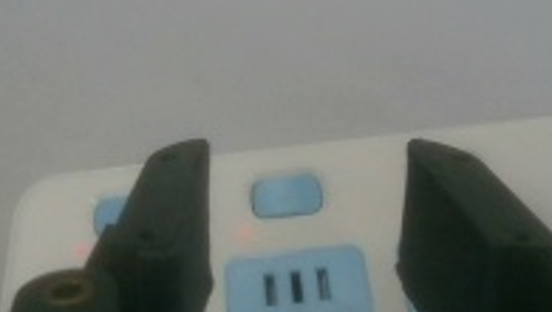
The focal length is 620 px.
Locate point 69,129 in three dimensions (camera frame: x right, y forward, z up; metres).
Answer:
(-0.073, 0.214, 0.010)

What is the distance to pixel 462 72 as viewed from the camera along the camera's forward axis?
0.712ft

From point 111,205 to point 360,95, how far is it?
9.6 cm

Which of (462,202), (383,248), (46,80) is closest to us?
(462,202)

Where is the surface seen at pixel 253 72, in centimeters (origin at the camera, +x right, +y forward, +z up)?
(-0.8, 22.3, 3.0)

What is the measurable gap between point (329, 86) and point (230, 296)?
95 mm

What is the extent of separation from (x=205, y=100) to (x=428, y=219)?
139 mm

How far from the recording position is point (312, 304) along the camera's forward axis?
0.477 ft

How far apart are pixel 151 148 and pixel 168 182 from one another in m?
0.123

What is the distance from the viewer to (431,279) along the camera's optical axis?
0.090 metres

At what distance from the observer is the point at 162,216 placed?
7.9 cm

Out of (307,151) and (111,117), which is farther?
(111,117)

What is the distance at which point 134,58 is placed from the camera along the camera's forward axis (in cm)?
23.0

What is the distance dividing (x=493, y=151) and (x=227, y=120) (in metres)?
0.089

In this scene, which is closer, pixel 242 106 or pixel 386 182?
pixel 386 182

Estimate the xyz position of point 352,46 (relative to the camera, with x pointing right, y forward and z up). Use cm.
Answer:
(2.8, 22.6, 4.0)

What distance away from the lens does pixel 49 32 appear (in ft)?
0.786

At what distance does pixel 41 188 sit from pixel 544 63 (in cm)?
17.1

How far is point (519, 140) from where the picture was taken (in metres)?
0.167

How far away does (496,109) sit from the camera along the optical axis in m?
0.208

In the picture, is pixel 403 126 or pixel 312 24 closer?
pixel 403 126

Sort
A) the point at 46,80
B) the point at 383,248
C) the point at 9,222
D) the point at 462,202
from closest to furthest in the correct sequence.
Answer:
the point at 462,202
the point at 383,248
the point at 9,222
the point at 46,80

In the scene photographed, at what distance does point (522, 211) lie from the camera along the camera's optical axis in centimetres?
8.0
